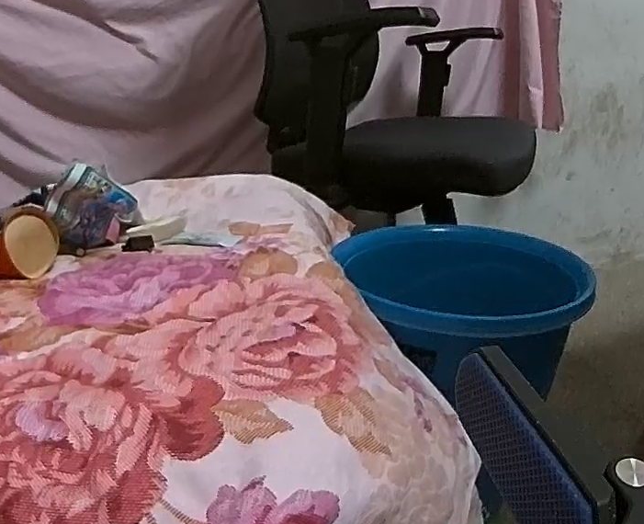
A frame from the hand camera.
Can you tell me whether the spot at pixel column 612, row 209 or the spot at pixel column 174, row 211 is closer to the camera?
The spot at pixel column 174, row 211

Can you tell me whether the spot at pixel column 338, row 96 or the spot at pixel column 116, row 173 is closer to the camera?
The spot at pixel column 338, row 96

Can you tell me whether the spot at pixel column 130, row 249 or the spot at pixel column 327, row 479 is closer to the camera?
The spot at pixel column 327, row 479

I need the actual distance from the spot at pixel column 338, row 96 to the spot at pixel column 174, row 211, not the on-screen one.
0.352 m

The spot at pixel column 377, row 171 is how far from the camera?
0.833 m

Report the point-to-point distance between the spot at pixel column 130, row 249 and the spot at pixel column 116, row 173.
0.922 m

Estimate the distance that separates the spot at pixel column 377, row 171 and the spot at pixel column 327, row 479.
0.659 m

